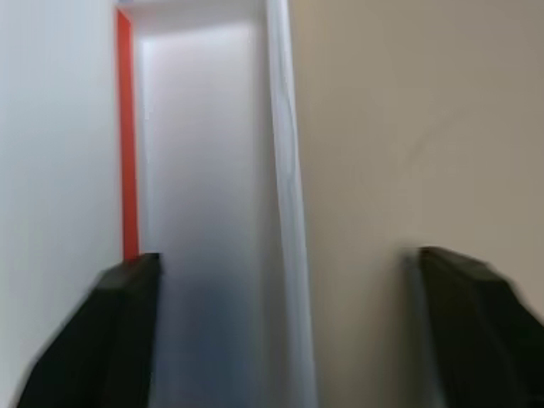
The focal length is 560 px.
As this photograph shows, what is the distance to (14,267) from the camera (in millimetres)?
132

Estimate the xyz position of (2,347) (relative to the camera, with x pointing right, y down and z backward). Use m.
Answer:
(-0.064, 0.034, -0.129)

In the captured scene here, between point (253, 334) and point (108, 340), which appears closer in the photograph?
point (108, 340)

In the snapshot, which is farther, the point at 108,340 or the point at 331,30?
the point at 331,30

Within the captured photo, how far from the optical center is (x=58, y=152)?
136 millimetres

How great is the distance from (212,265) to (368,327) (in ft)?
0.125

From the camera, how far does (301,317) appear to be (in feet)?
0.416

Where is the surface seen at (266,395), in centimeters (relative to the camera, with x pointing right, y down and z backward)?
(-0.1, 4.4, -12.5)

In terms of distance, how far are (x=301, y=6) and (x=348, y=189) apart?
4.9 centimetres

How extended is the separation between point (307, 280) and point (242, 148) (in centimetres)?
3.5

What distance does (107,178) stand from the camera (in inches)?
5.27

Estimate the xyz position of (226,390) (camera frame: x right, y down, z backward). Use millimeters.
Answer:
(-10, 43, -125)

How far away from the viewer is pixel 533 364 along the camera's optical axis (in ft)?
0.255

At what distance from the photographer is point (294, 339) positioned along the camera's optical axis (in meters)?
0.127

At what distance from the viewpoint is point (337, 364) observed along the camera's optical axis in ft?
0.410

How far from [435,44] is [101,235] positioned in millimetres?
93

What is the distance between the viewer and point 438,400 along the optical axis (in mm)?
123

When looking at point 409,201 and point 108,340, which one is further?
point 409,201

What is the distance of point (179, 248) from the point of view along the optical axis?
0.421 ft

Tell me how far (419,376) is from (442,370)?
0.019 m
